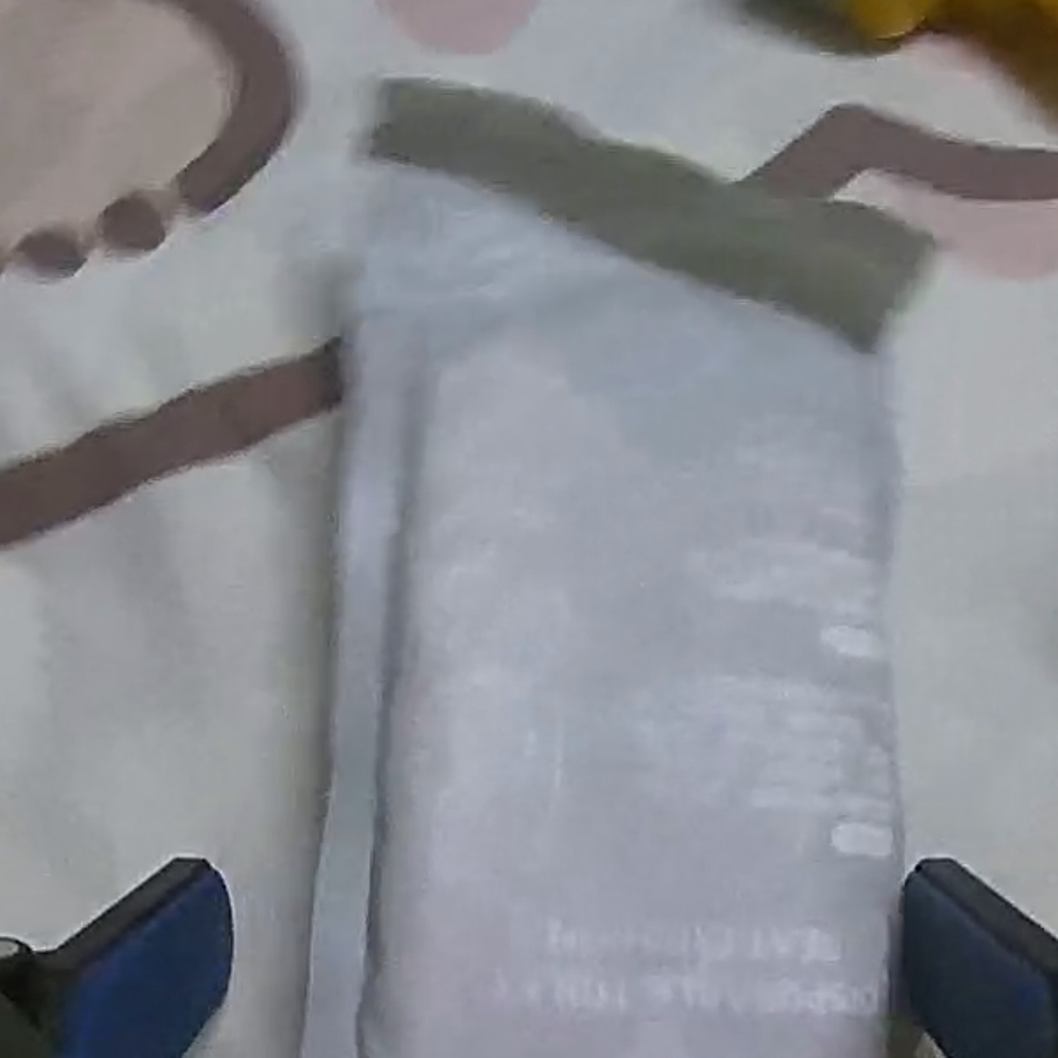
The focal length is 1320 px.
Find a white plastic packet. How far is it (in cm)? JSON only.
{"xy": [611, 822], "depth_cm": 13.3}
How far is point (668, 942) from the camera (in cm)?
12.9
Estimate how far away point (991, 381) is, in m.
0.184
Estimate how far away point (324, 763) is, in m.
0.162
